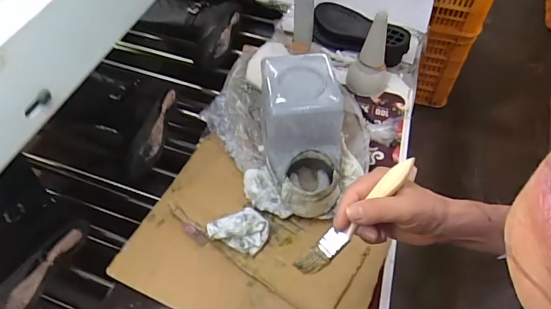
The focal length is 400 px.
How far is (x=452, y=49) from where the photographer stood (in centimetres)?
143.3

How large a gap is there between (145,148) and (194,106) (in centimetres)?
20.8

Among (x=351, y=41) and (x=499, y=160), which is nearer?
(x=351, y=41)

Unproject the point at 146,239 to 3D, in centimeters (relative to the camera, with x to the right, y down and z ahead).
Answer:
(-17.7, 11.6, 54.7)

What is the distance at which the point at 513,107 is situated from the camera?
1752 millimetres

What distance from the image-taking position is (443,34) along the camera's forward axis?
1.394 meters

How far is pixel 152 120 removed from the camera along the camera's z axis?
64.9 cm

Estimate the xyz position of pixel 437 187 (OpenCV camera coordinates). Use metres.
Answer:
(0.742, 0.152, 1.823)

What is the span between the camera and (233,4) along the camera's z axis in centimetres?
86.9

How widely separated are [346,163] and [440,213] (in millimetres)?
220

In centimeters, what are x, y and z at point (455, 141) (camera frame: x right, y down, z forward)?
(79.9, -5.7, 176.9)

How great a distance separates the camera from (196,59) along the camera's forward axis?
803mm

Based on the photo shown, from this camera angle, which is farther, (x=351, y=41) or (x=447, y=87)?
(x=447, y=87)

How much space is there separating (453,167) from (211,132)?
1.476 meters

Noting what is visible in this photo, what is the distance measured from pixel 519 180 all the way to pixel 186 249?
1781 mm

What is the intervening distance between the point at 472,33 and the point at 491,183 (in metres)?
0.780

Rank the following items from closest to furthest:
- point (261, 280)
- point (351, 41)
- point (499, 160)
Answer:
point (261, 280)
point (351, 41)
point (499, 160)

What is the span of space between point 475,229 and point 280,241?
23.9 cm

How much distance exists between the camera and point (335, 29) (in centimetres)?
75.3

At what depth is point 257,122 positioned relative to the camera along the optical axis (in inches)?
25.64

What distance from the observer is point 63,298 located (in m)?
0.560

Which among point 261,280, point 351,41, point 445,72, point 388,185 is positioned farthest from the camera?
point 445,72

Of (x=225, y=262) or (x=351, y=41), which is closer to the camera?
(x=225, y=262)
